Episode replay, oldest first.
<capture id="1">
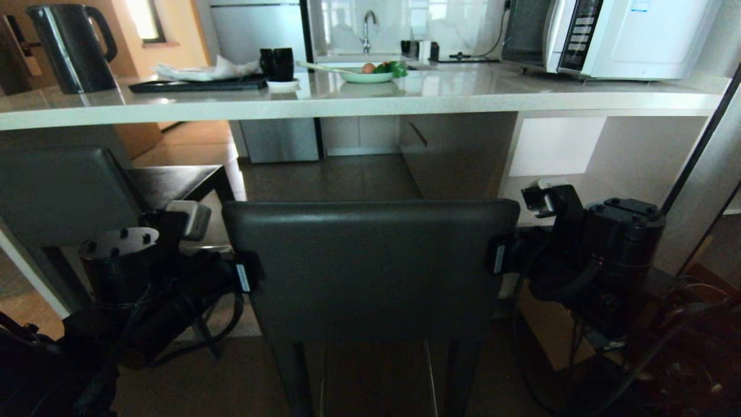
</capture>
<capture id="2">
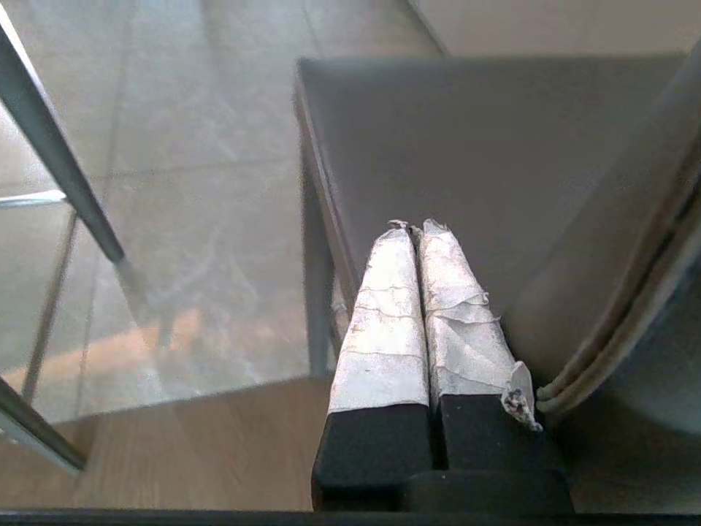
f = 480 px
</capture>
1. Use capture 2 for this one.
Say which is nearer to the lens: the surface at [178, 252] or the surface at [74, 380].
the surface at [74, 380]
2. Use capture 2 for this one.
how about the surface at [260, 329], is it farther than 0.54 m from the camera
yep
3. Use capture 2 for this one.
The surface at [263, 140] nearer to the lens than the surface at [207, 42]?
yep
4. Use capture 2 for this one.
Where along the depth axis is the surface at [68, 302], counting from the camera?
0.849 m
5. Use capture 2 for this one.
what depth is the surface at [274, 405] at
0.770 m
